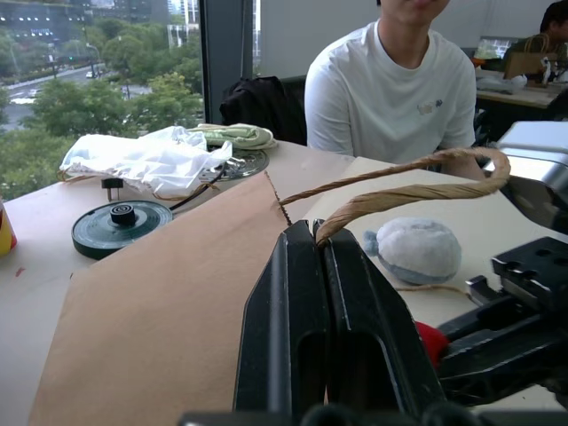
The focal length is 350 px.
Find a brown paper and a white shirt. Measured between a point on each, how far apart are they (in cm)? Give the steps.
Brown paper: pixel (145, 350), depth ≈ 12.0 cm
White shirt: pixel (374, 108), depth ≈ 83.7 cm
Offset in the image plane ≈ 41.0 cm
Depth offset = 83.7 - 12.0 = 71.7 cm
Distance = √(offset in the image plane² + depth offset²) = √(41.0² + 71.7²) = 82.6 cm
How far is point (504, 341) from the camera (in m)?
0.144
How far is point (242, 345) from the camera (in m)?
0.061
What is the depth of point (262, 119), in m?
0.892
